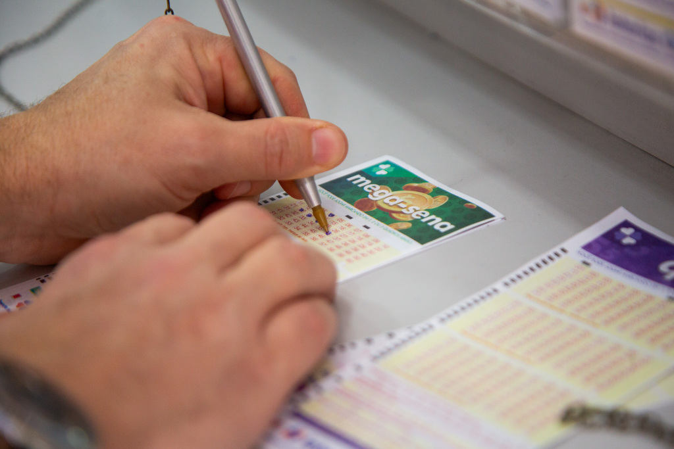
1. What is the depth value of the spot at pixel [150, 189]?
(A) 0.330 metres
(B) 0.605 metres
(A)
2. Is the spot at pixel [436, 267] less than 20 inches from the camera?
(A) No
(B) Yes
(B)
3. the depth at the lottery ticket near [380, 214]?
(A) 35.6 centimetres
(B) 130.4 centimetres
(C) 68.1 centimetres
(A)
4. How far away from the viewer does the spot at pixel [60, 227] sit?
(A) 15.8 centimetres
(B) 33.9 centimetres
(B)
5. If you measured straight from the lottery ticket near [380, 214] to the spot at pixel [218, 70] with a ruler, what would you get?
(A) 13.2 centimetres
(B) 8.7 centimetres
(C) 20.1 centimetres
(B)
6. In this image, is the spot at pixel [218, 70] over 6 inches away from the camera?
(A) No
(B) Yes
(B)
